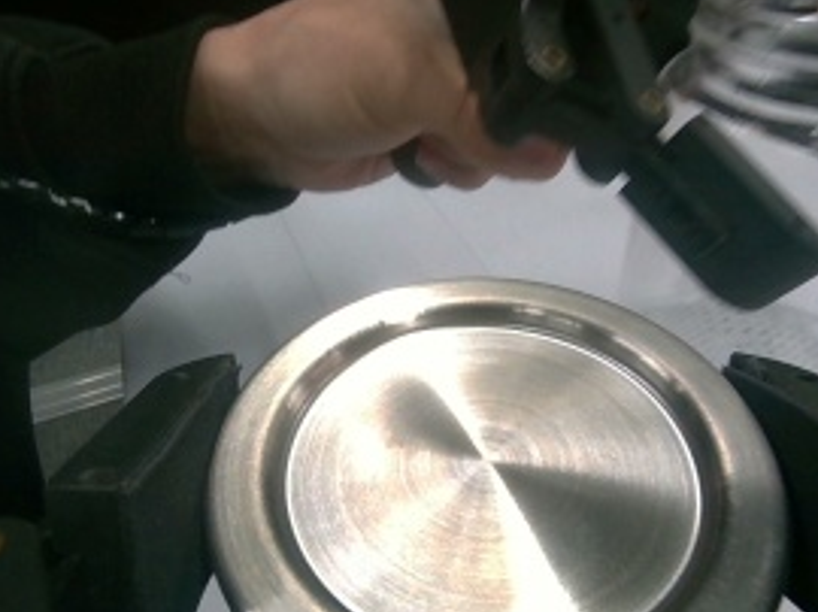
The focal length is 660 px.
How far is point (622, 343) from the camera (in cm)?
8.6
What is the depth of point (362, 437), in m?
0.080
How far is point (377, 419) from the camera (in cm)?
8.1
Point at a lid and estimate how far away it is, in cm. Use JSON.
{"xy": [495, 495], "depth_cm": 7.5}
